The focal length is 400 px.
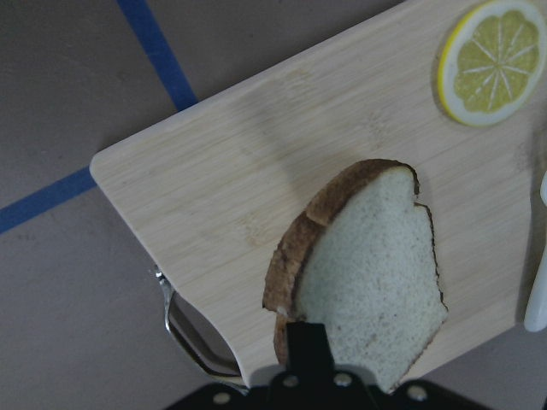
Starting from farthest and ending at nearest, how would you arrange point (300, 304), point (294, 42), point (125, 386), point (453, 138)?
point (125, 386), point (453, 138), point (294, 42), point (300, 304)

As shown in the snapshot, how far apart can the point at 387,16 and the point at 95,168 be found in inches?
5.53

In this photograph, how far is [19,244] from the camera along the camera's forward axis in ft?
0.605

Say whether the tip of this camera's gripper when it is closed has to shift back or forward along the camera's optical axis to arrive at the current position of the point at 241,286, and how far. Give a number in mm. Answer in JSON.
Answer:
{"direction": "forward", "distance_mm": 49}

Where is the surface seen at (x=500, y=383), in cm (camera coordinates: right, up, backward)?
(19.3, -15.3, -33.9)

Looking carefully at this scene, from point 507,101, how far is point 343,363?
151 millimetres

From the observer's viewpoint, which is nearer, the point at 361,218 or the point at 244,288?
the point at 361,218

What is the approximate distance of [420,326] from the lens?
0.214 metres

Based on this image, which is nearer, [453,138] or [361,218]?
[361,218]

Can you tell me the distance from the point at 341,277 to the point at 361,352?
0.147ft

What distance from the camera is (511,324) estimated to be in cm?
28.6

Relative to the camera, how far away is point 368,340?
18.9 cm

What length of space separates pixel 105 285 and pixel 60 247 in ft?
0.099

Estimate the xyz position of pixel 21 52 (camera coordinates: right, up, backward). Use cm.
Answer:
(-9.8, 5.9, -15.2)

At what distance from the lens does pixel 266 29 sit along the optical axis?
171 millimetres

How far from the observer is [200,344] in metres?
0.236

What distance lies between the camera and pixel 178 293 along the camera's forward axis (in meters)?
0.216

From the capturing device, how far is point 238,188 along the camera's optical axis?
185 mm

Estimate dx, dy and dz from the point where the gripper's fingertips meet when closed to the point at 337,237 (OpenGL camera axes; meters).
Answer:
(0.014, 0.045, -0.003)

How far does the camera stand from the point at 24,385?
21.9cm

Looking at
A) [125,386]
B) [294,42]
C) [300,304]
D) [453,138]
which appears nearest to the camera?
[300,304]

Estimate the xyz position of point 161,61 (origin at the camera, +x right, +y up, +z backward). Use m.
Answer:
(-0.047, 0.060, -0.166)

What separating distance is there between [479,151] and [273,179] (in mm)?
113

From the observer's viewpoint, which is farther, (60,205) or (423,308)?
(423,308)

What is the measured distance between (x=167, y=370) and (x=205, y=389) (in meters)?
0.150

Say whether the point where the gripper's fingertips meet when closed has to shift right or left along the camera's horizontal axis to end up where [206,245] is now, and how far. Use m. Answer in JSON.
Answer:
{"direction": "left", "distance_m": 0.045}

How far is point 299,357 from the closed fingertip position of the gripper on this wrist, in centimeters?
3.2
